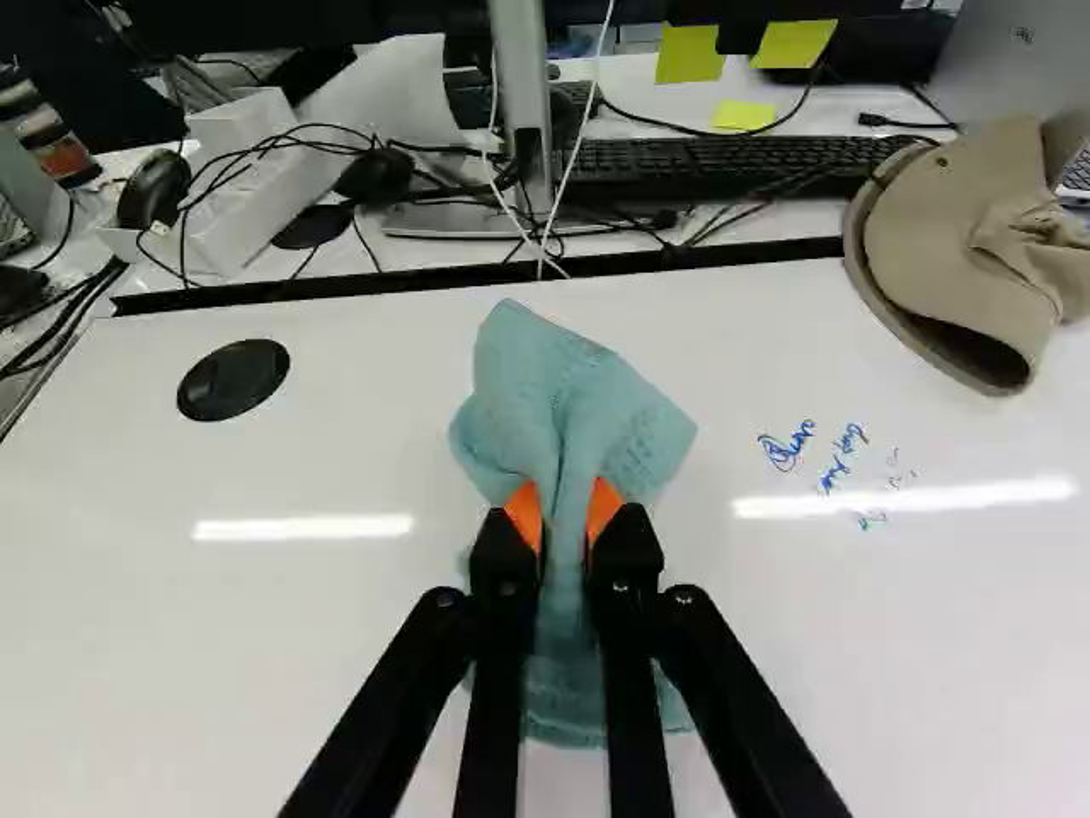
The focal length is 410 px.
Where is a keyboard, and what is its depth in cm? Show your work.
Position in the image: (702, 169)
Edge pixels: (572, 172), (877, 164)
Size in pixels = √((877 - 572)² + (172 - 164)²) = 305 px
Actual size ≈ 31.9 cm
Distance from the camera = focal length · actual size / size in pixels = 410 · 31.9 / 305 = 42.9 cm
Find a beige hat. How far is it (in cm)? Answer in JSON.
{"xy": [966, 259], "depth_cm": 34.2}
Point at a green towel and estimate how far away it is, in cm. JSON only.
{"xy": [557, 413], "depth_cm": 15.9}
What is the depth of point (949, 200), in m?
0.38
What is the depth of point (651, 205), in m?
0.42
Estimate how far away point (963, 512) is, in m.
0.24
